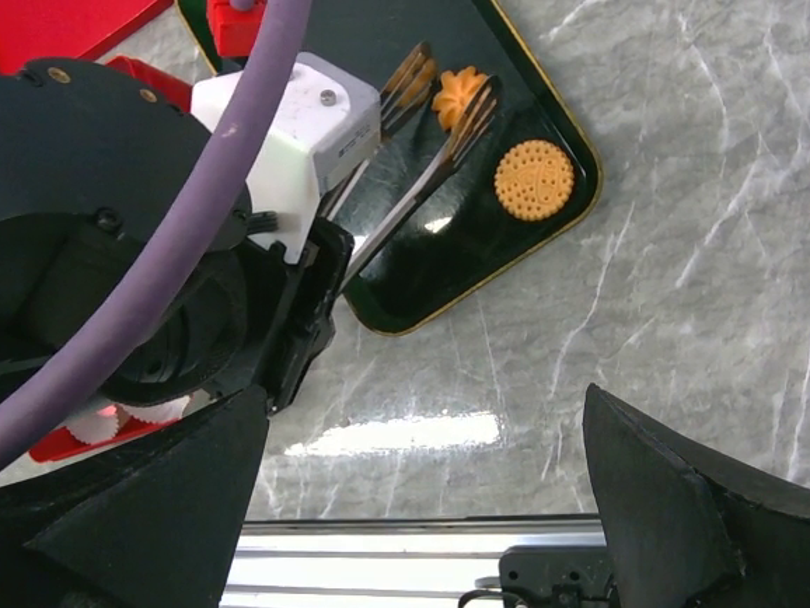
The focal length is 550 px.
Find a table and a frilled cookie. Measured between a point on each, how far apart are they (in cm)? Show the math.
Table: at (711, 280), depth ≈ 32.6 cm
Frilled cookie: at (463, 95), depth ≈ 33.9 cm
Offset across the image ≈ 18.7 cm
Depth offset = 33.9 - 32.6 = 1.3 cm
Straight-line distance = √(offset across the image² + depth offset²) = √(18.7² + 1.3²) = 18.7 cm
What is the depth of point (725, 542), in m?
0.073
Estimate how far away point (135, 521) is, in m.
0.087
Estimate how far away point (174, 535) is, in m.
0.099
